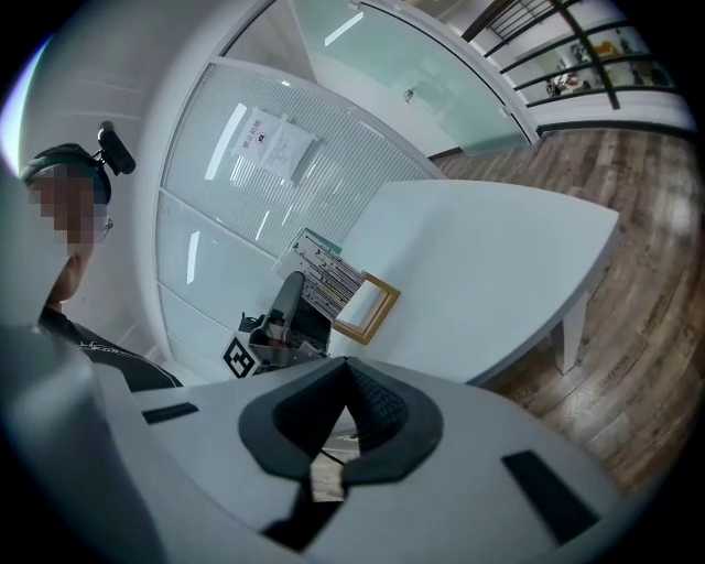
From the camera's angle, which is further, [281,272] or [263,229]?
[263,229]

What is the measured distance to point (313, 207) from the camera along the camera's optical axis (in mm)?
1021

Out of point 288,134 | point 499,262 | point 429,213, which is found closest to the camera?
point 499,262

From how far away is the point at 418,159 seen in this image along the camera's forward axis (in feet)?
2.814

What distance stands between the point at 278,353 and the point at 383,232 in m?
0.398

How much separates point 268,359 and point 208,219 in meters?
1.386

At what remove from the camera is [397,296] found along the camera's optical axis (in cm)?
24.6

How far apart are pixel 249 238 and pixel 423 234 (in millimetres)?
1231

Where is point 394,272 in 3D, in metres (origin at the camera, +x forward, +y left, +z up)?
(0.302, -0.082, 0.010)

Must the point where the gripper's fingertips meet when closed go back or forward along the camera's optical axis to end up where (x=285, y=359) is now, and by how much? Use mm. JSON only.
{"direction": "forward", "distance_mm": 120}

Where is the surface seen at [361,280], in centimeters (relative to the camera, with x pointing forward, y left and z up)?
(26.1, -1.8, -0.3)

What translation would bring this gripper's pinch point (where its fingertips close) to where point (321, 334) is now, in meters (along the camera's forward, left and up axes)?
(0.171, 0.044, -0.045)

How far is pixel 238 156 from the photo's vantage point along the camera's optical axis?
82.5 cm

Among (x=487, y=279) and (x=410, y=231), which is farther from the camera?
(x=410, y=231)

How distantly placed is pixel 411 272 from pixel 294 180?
1015 mm

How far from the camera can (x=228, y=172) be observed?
869 mm

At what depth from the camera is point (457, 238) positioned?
0.197 meters

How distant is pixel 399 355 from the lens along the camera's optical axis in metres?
0.189

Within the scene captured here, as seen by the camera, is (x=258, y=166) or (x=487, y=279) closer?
(x=487, y=279)

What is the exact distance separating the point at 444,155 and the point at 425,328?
3.086m

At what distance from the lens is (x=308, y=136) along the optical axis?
31.30 inches

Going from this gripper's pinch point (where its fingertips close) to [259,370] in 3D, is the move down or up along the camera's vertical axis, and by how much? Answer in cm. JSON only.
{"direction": "down", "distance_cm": 8.2}

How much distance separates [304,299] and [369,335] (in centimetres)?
12.1

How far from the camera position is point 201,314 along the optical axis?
1.474 metres

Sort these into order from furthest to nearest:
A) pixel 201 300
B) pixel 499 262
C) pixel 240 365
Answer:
pixel 201 300 > pixel 240 365 > pixel 499 262

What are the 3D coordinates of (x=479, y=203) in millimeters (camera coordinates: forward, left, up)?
(183, -177, 103)

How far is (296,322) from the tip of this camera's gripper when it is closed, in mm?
180
